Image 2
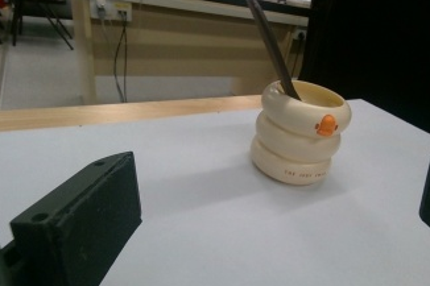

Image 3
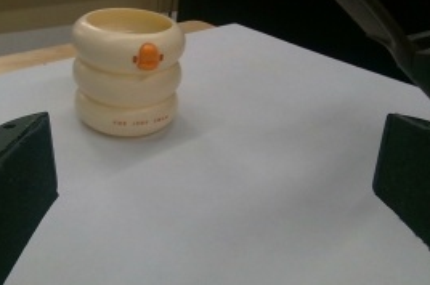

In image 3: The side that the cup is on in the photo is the left.
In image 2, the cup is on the right.
